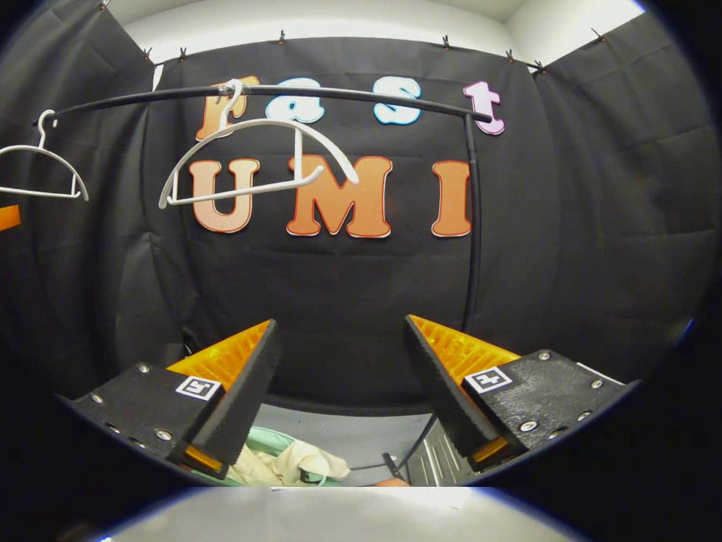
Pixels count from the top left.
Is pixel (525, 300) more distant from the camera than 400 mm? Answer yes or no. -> yes
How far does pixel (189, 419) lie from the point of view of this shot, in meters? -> That's 0.054 m.
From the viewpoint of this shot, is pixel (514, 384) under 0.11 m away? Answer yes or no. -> yes
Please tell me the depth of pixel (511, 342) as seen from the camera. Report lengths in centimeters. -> About 88.5 cm from the camera.
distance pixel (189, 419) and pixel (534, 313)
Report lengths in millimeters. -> Straight line: 1092 mm.
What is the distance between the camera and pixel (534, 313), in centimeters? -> Roughly 84.4 cm.
